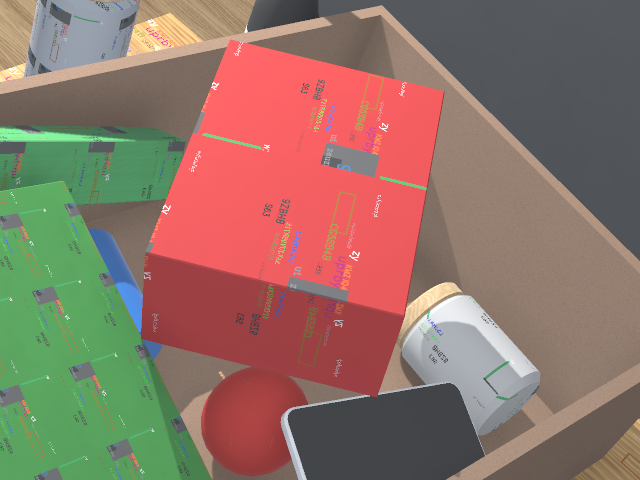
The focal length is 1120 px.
**Question:** how far away is the jar located at (467,355) from the camera in this shot
Use m.
**Answer:** 0.872

**Question:** Estimate the real-world distance between pixel (504,451) and the jar located at (467,355). Use m.
**Answer:** 0.192

**Question:** Determine whether pixel (286,50) is positioned at a distance of less than 0.6m from the camera.
**Answer:** nope

